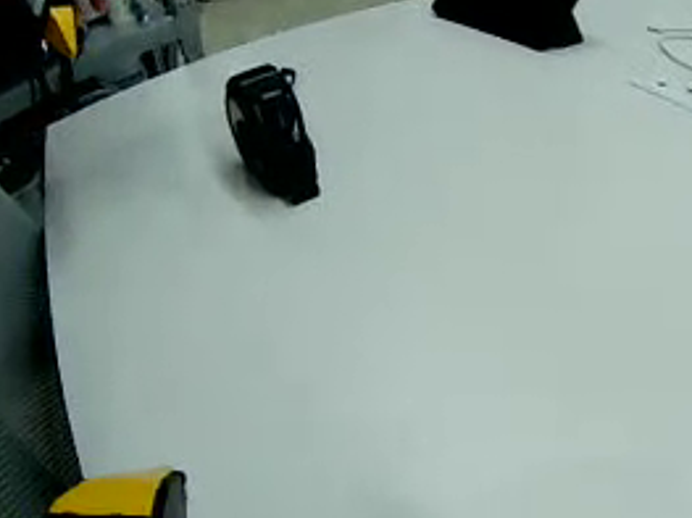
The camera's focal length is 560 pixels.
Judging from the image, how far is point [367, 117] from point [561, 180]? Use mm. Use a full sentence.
The 3D distance between point [367, 117] and point [561, 180] comes to 202 millimeters.
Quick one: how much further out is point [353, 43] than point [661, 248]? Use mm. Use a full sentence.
The difference in camera distance, point [353, 43] minus point [661, 248], is 362 millimeters.
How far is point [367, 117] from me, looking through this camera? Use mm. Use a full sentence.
From the viewpoint of this photo, point [367, 117] is 516 millimeters away.
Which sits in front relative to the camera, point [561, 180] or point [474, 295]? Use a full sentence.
The nearer to the camera, of point [561, 180] and point [474, 295], is point [474, 295].
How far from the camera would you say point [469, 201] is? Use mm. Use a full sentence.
The depth of point [469, 201] is 392 millimeters.
